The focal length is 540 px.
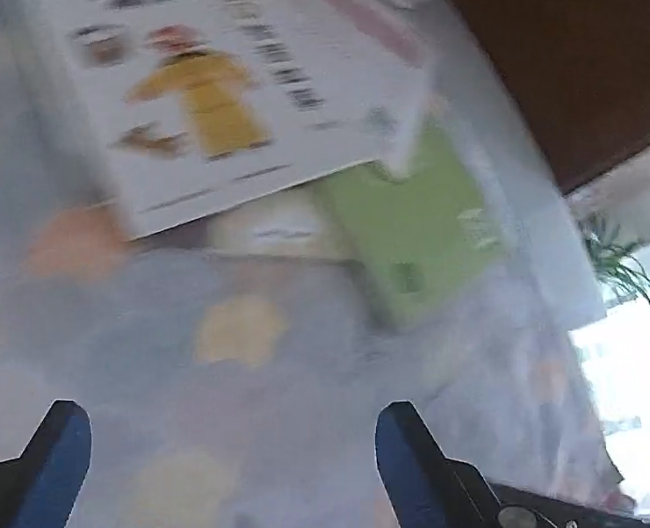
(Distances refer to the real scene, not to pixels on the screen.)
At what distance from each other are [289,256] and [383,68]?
0.640 feet

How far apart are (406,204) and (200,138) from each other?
0.491 feet

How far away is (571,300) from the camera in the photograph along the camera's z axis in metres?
0.487

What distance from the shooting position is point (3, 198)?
222 mm

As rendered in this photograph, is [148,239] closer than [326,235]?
Yes

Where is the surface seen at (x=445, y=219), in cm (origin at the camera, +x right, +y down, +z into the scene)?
(9.0, -3.3, 39.4)

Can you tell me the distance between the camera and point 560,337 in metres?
0.446

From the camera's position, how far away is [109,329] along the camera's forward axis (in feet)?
0.764

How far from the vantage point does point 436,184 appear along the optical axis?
39.9 centimetres

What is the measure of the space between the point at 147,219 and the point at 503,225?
1.022 feet

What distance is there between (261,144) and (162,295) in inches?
4.43

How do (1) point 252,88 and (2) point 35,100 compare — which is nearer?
(2) point 35,100

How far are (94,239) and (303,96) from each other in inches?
6.79

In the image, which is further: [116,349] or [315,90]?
[315,90]

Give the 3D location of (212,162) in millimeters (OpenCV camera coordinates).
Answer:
(-62, -56, 291)

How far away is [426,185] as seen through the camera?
1.280ft

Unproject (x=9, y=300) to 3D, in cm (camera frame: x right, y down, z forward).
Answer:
(-13.8, 1.6, 20.8)

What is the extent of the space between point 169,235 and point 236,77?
0.391 ft

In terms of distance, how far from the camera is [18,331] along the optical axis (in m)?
0.206

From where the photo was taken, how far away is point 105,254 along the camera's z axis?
0.802ft

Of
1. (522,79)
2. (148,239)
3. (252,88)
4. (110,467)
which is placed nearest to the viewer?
(110,467)

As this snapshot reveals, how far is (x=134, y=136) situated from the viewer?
0.274 metres

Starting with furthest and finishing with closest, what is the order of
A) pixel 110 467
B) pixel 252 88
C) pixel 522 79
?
pixel 522 79 → pixel 252 88 → pixel 110 467
